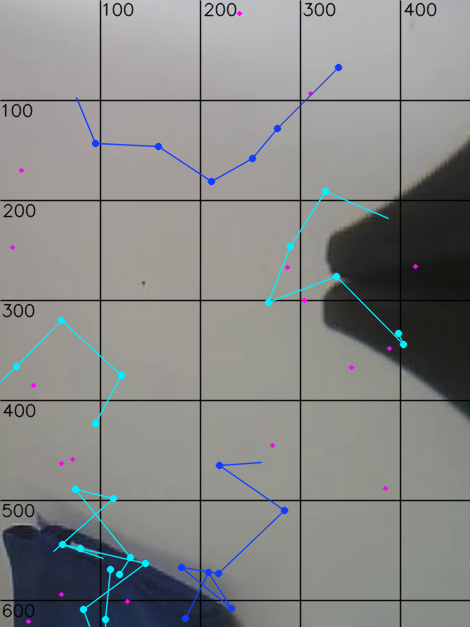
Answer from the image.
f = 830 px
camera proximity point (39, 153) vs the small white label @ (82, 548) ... the small white label @ (82, 548)
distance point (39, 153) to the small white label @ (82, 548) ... 24 centimetres
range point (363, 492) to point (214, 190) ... 15 centimetres
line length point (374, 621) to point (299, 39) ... 23 centimetres
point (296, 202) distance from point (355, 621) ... 16 centimetres
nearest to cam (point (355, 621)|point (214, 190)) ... point (355, 621)
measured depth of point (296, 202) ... 35 centimetres
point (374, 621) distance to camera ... 31 centimetres
